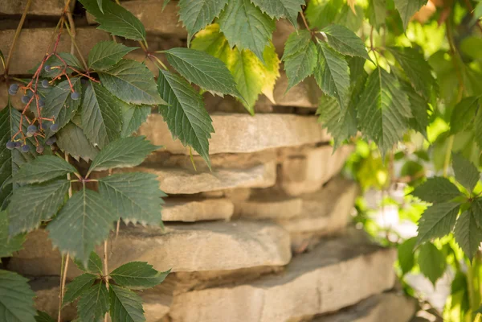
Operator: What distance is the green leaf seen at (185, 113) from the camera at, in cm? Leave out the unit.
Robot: 59.8
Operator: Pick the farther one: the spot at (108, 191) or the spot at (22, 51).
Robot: spot at (22, 51)
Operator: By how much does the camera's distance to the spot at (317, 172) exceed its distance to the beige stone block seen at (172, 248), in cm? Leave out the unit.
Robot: 11.4
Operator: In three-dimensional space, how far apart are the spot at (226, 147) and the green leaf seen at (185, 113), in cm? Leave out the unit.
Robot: 10.2
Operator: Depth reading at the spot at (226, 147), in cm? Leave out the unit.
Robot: 69.3
